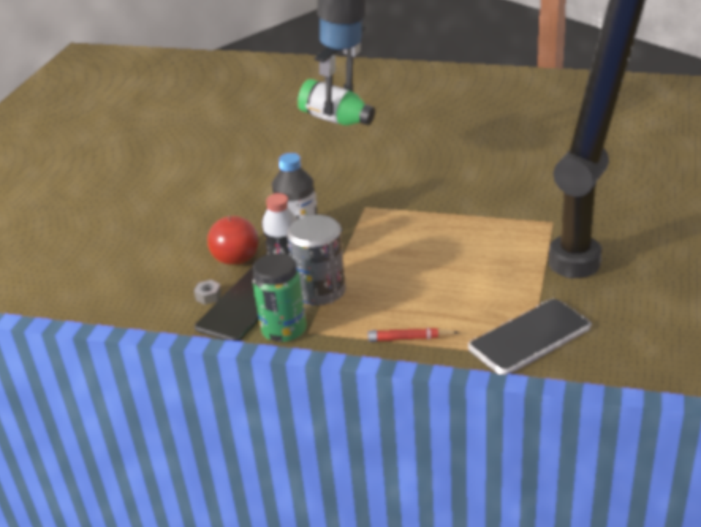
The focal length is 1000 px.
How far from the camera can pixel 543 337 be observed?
131.3 centimetres

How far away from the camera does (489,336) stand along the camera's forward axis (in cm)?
132.5

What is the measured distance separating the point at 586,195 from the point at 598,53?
21.0 cm

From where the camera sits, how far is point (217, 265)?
1.523 meters

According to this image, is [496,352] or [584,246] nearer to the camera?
[496,352]

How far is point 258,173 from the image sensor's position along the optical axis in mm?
1740

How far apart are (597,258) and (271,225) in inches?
18.46

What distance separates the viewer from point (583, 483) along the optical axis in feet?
2.669

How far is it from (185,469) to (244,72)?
4.221ft

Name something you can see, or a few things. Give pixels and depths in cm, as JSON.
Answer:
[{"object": "phone", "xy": [529, 336], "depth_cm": 131.8}, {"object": "can", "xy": [318, 258], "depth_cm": 136.8}, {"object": "marker", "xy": [409, 334], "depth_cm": 133.4}]

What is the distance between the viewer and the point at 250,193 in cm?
168.6

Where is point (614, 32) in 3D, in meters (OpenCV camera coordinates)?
(0.320, -0.280, 1.206)

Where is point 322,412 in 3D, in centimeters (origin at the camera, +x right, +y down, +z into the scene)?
(-2.4, 12.6, 84.6)

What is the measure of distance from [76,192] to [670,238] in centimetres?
98.1

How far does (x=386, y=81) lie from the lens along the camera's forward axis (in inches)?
78.77

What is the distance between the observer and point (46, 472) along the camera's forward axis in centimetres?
100.0

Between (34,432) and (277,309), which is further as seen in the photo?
(277,309)

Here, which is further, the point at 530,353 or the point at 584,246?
the point at 584,246
